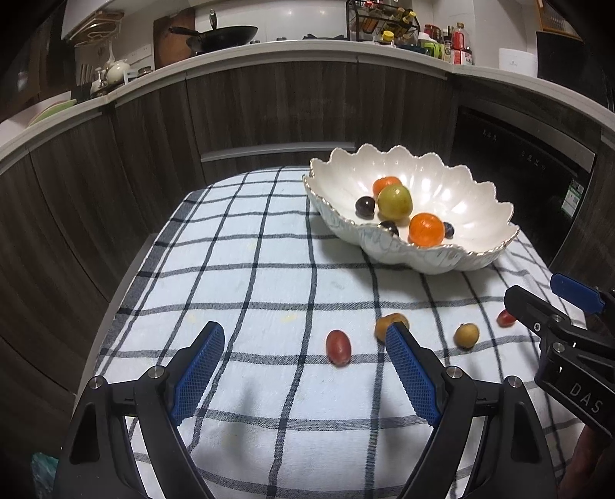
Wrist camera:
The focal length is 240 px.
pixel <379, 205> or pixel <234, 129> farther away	Pixel <234, 129>.
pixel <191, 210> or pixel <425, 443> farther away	Pixel <191, 210>.
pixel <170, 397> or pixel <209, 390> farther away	Pixel <209, 390>.
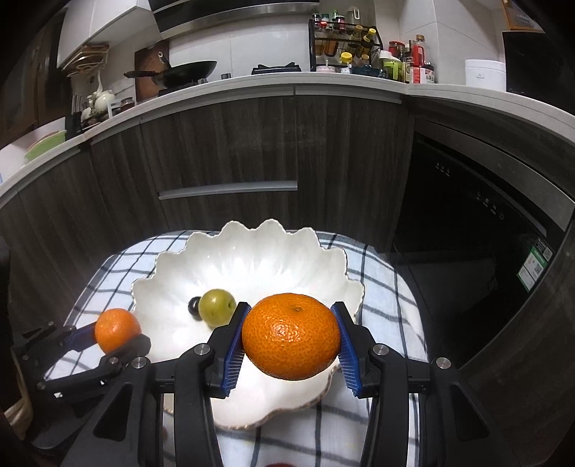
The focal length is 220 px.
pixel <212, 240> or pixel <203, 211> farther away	Pixel <203, 211>.
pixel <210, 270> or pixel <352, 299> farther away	Pixel <210, 270>.
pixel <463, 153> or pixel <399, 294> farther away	Pixel <463, 153>.
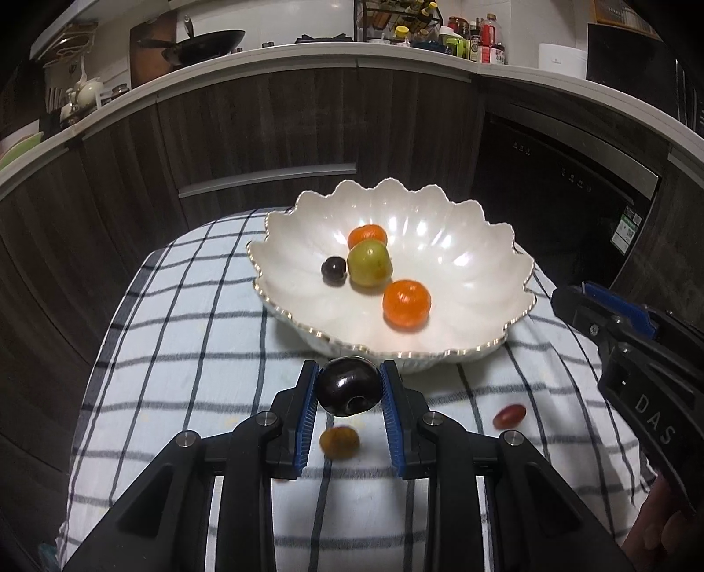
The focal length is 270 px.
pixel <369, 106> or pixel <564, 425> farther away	Pixel <369, 106>.
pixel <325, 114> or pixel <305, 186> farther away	Pixel <305, 186>.
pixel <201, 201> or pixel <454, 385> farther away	Pixel <201, 201>.
